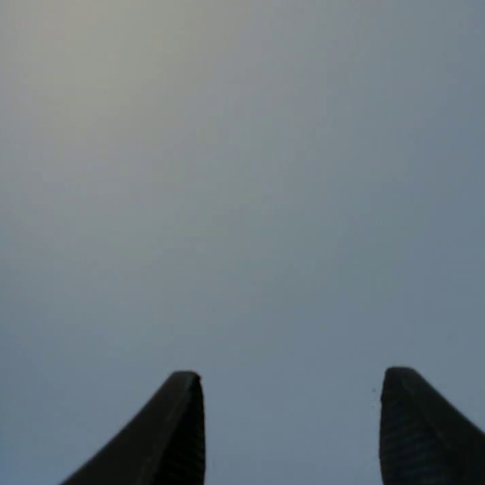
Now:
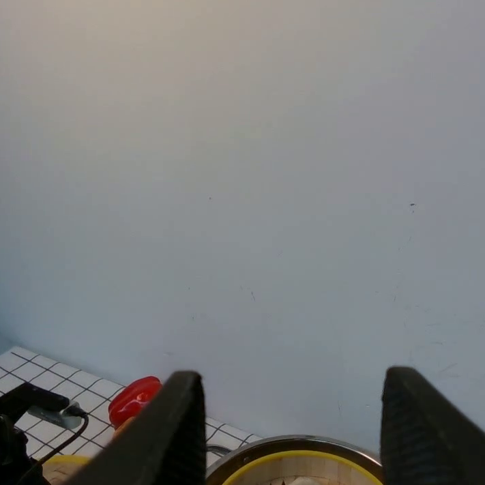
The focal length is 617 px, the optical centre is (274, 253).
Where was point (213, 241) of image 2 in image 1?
hidden
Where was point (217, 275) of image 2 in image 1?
hidden
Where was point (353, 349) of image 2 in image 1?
out of view
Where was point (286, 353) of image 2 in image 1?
out of view
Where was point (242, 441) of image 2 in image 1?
out of view
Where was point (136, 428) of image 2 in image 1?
on the gripper
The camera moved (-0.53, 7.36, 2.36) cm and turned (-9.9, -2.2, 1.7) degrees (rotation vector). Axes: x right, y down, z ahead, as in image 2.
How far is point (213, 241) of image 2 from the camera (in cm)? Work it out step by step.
In image 1: hidden, so can't triangulate
Depth ≈ 83.2 cm
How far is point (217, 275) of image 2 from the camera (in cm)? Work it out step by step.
In image 1: hidden, so can't triangulate
Depth ≈ 85.1 cm
